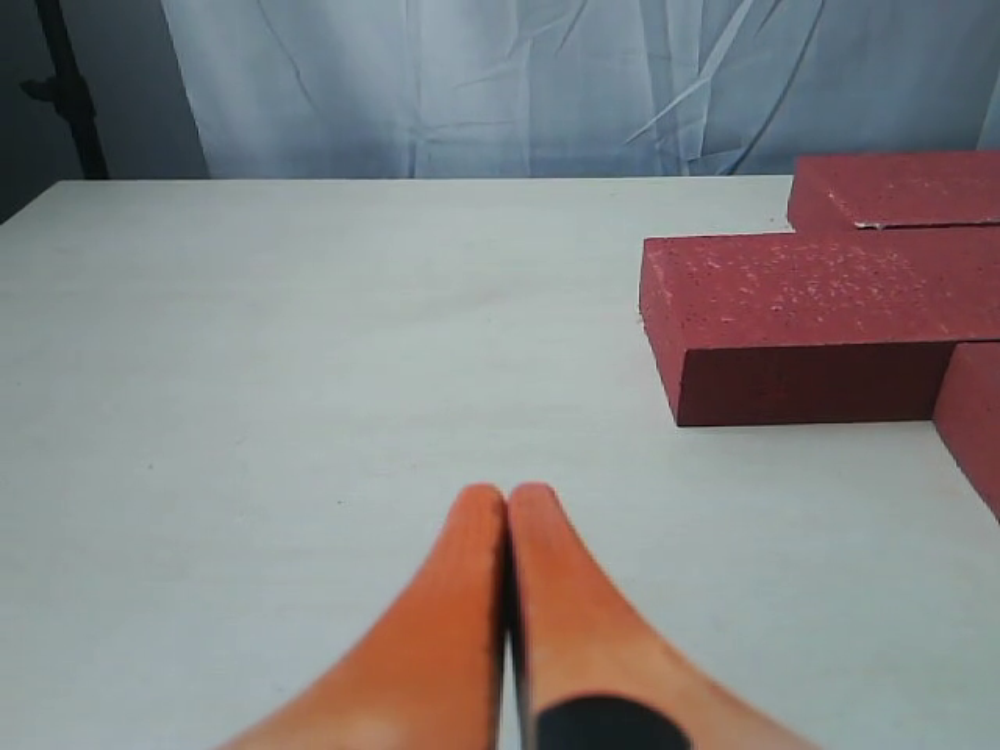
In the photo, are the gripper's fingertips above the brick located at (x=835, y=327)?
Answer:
No.
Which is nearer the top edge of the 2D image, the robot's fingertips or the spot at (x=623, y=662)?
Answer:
The robot's fingertips are nearer the top of the 2D image than the spot at (x=623, y=662).
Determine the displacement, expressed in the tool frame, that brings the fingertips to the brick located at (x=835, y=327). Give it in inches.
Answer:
Move 6.5 inches to the right, 2.2 inches down and 10.2 inches forward.
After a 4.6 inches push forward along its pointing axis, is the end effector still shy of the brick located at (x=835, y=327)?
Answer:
Yes.
